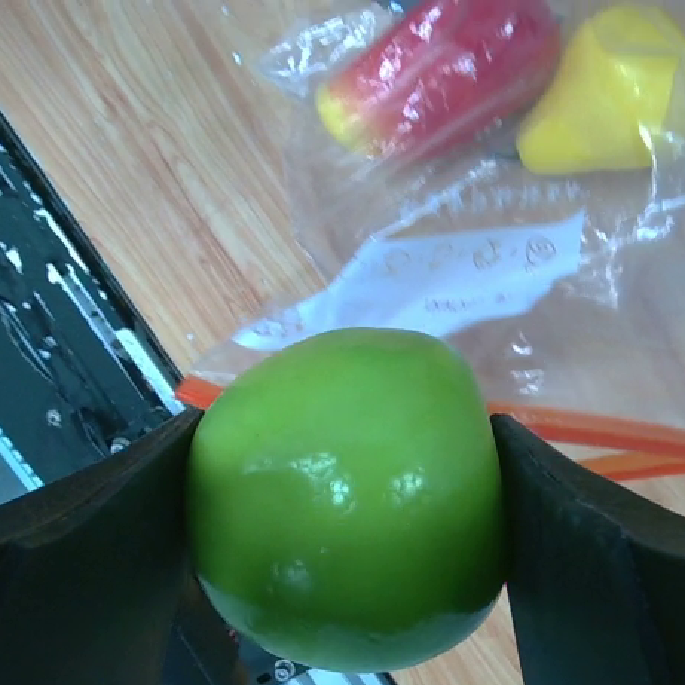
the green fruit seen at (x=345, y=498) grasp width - 0.063 m
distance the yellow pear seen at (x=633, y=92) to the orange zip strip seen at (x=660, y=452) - 0.159 m
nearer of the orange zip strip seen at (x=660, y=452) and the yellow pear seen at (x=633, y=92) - the orange zip strip
